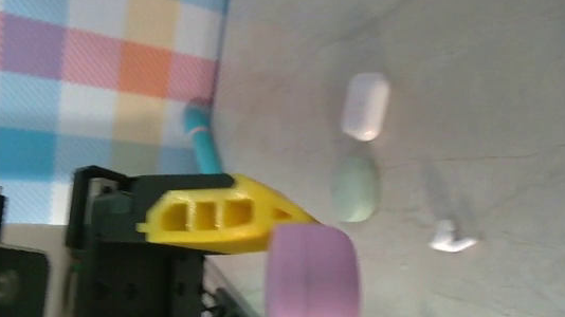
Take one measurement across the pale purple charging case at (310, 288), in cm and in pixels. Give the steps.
Actual span ≈ 2.8 cm
Opposite edges: (266, 288), (359, 288)
Apparent span = 359 − 266 = 93 px
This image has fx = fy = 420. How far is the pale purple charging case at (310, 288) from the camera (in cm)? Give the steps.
Distance from the camera = focal length × actual span ÷ apparent span = 420 × 2.8 ÷ 93 = 12.6 cm
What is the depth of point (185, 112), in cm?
78.9
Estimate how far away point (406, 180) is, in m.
0.340
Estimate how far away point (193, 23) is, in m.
0.763
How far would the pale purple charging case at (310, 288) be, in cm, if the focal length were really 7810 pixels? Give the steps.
Distance from the camera = focal length × actual span ÷ apparent span = 7810 × 2.8 ÷ 93 = 235.1 cm
